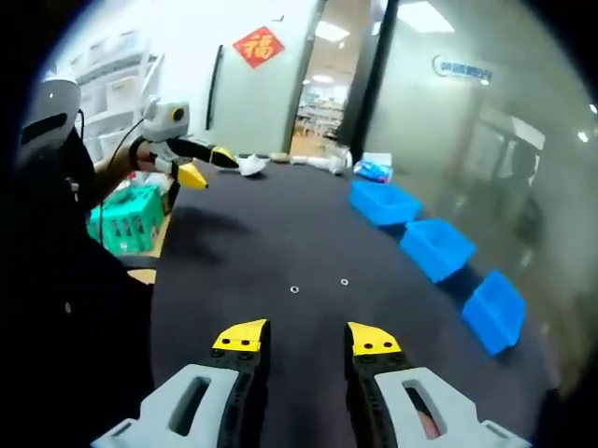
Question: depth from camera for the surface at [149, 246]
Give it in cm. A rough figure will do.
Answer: It's roughly 108 cm from the lens.

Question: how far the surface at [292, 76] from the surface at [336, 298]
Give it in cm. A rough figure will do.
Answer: Approximately 177 cm.

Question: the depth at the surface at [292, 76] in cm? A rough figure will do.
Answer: Its depth is about 130 cm.

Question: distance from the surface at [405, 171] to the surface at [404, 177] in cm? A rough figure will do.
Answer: About 3 cm, straight-line.

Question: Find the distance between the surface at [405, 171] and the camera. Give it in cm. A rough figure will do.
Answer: It's about 65 cm away.

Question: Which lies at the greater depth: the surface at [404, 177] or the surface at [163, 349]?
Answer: It's the surface at [404, 177].

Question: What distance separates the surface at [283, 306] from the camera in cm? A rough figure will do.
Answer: Estimated at 21 cm.

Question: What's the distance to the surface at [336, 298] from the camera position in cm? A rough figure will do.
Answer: Depth: 23 cm.

